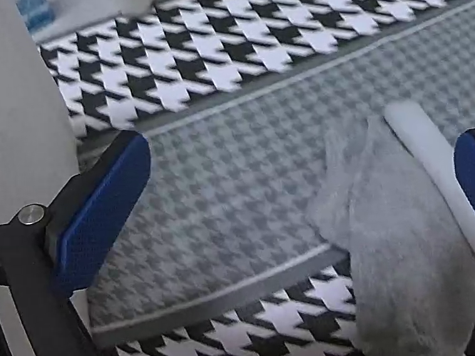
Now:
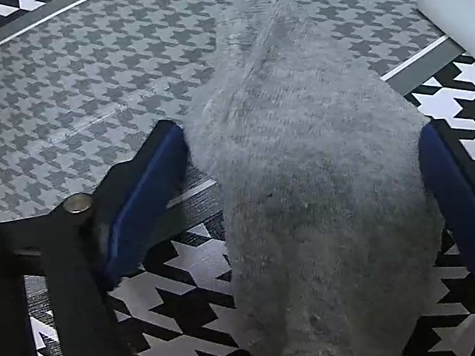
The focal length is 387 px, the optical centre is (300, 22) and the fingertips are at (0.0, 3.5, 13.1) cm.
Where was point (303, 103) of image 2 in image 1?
[394, 195]
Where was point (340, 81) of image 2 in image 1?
[415, 179]
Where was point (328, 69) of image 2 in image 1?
[407, 172]
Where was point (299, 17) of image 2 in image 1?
[386, 139]
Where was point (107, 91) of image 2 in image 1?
[257, 178]
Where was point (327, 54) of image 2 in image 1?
[405, 162]
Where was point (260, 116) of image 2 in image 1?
[368, 204]
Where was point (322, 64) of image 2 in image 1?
[403, 169]
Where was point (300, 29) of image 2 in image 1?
[387, 147]
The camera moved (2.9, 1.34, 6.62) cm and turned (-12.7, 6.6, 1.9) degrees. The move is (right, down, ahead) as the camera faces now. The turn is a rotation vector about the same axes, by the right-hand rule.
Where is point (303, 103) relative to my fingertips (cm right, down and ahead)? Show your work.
Match in image 1: (394, 195)
Lens distortion: too large to triangulate
Depth by eye ~ 11.7 cm
Right of the camera = (x - centre x) * depth / focal length = (303 - 300) * 11.7 / 387 = 0.1 cm
Down from the camera = (y - centre y) * depth / focal length = (103 - 22) * 11.7 / 387 = 2.4 cm
From the fingertips = (right, down, depth) - fingertips = (0.1, 2.4, 11.7) - (0.0, 3.5, 13.1) = (0.1, -1.1, -1.4) cm
Between the fingers? maybe
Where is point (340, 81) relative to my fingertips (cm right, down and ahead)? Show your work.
Match in image 1: (415, 179)
Lens distortion: too large to triangulate
Depth by eye ~ 12.5 cm
Right of the camera = (x - centre x) * depth / focal length = (340 - 300) * 12.5 / 387 = 1.3 cm
Down from the camera = (y - centre y) * depth / focal length = (81 - 22) * 12.5 / 387 = 1.9 cm
From the fingertips = (right, down, depth) - fingertips = (1.3, 1.9, 12.5) - (0.0, 3.5, 13.1) = (1.3, -1.6, -0.6) cm
Between the fingers? maybe
